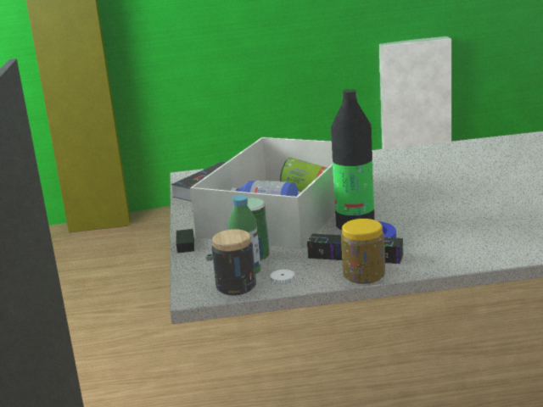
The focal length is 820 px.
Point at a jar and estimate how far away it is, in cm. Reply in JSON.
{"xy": [233, 262], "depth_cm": 156.3}
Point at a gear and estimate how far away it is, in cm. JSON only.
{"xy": [282, 276], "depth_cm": 163.1}
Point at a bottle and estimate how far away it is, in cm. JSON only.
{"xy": [352, 162], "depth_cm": 177.2}
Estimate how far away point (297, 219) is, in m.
1.744
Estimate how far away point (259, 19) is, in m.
4.277
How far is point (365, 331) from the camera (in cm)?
311.3
